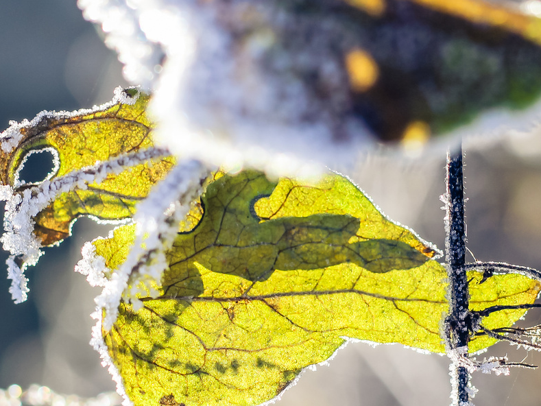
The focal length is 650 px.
Comparing how far the thin twig at [509, 270] and the point at [397, 73] are from the camera, the nearer is the point at [397, 73].
The yellow green leaf at [279, 293] sits 8.8 cm from the camera.
The distance between the lens and the point at [249, 287] is 8.8 cm.
In this image, the depth of the point at [278, 139] is roughly 5.0 cm.
The depth of the point at [377, 100] is 5.2 cm.
